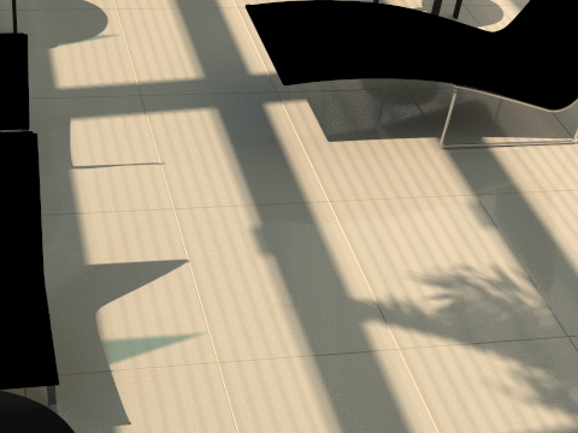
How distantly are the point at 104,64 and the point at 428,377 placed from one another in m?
3.03

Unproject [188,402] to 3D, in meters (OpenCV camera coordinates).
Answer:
(-0.41, 0.76, 4.22)

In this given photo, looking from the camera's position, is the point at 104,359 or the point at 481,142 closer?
the point at 104,359

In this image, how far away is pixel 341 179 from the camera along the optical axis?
5.73m

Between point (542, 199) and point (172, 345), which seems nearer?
point (172, 345)

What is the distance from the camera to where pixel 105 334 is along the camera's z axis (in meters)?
4.49

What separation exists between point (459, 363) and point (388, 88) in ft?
8.01

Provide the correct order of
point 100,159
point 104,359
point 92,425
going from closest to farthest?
point 92,425
point 104,359
point 100,159

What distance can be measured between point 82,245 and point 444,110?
2.55m

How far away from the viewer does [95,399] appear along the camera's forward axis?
416 cm

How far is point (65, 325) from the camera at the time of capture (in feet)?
14.8

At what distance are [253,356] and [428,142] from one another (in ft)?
7.07

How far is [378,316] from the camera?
4.83 m

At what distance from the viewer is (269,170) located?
18.8 ft

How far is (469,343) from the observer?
4.76 metres

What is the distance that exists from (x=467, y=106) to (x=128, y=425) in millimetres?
3352

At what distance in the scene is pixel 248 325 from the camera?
466 centimetres

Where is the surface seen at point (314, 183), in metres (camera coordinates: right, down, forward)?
(0.13, -0.17, 5.67)

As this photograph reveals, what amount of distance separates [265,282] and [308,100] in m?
1.77

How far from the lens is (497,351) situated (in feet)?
15.6

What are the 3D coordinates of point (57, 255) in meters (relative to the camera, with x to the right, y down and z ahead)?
(-1.09, 0.18, 4.89)

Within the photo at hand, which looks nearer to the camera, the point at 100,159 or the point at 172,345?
the point at 172,345

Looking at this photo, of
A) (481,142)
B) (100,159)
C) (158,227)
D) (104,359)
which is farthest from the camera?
(481,142)
